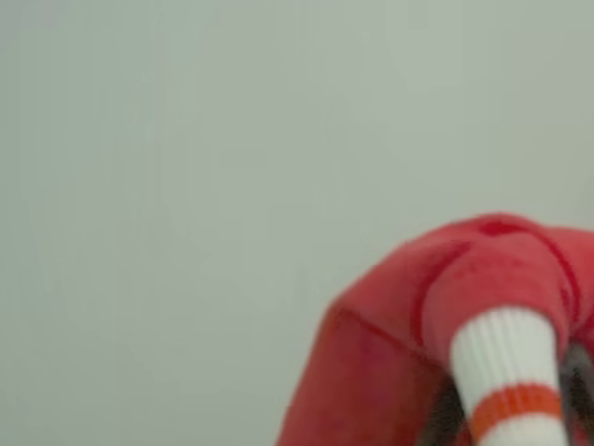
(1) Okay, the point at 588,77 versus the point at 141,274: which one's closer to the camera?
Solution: the point at 141,274
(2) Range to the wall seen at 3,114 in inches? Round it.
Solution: about 23 in
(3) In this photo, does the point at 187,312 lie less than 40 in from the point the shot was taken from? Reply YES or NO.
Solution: YES
